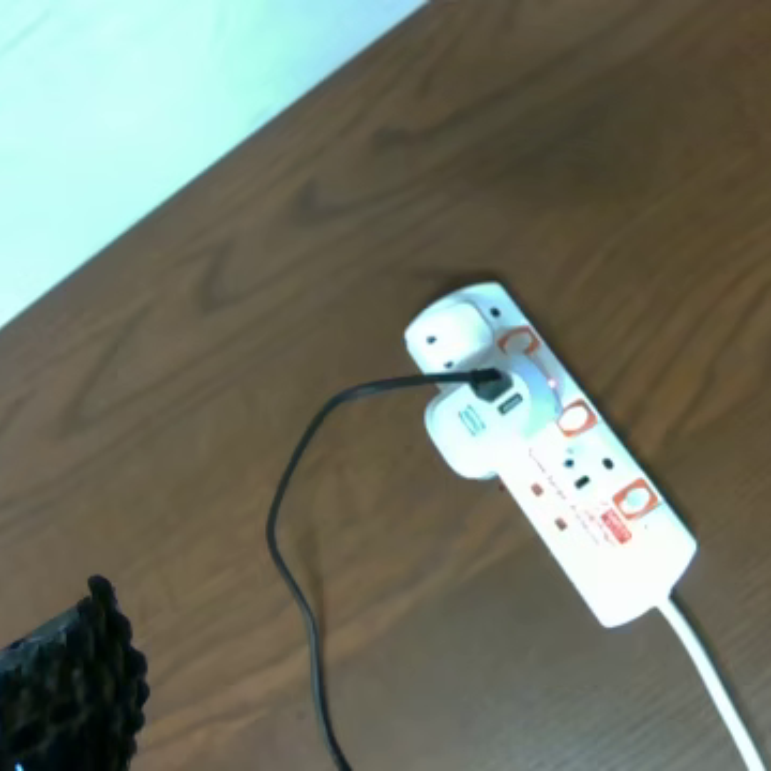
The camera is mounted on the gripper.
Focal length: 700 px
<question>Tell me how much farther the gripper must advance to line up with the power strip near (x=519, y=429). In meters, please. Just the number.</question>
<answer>0.248</answer>
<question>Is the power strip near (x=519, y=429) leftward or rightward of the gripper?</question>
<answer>right</answer>
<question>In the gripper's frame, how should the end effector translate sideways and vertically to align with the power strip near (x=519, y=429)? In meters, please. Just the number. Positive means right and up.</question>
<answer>(0.032, -0.102)</answer>
